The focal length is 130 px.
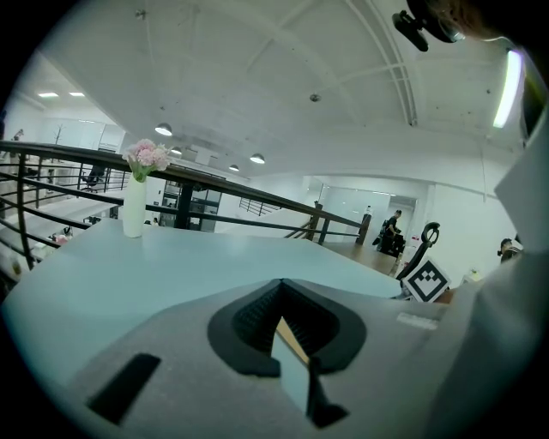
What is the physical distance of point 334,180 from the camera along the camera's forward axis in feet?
15.908

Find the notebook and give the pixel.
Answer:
[292, 340]

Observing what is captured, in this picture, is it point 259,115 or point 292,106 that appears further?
point 259,115

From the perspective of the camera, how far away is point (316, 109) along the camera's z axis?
8.791 feet

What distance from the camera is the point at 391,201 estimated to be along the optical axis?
3.780 metres

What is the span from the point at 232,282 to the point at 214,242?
0.259 metres

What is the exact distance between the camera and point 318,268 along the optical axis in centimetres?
50.7

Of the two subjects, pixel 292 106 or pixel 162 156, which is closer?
pixel 162 156

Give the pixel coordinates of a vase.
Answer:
(135, 201)

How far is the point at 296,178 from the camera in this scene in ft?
15.255

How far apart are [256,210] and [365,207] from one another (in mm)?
4829

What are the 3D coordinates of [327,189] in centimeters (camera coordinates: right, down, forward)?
(223.7, -123.2, 554.4)

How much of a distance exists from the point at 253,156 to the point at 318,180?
110.45 inches

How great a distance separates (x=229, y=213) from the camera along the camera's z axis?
7714 mm

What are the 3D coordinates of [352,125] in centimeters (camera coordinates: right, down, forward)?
(203.2, -250.2, 280.5)

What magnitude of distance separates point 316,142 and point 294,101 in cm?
152.6

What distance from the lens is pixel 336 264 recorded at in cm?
60.6

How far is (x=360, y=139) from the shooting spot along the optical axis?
279.4cm

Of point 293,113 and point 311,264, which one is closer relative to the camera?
point 311,264
